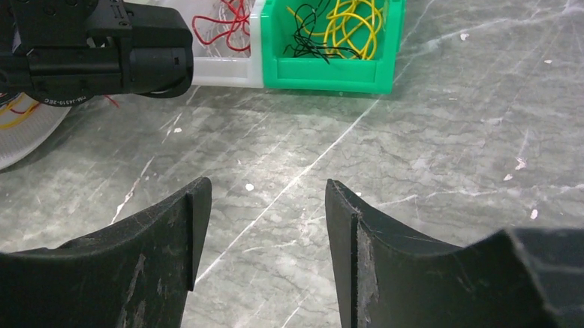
end effector advance needed to reach the white bin at [227, 68] ... 19 centimeters
the white bin at [227, 68] horizontal side vs hand ... Left
